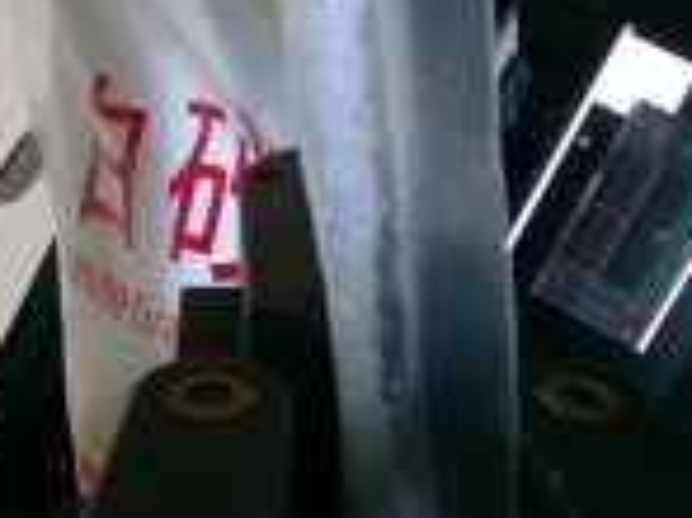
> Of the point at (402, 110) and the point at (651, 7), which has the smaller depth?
Of the point at (402, 110) and the point at (651, 7), the shallower in depth is the point at (402, 110).
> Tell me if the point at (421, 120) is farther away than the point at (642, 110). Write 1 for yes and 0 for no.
0
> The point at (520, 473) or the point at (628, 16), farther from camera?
Comparing how far the point at (520, 473) and the point at (628, 16) are from the camera, the farther is the point at (628, 16).
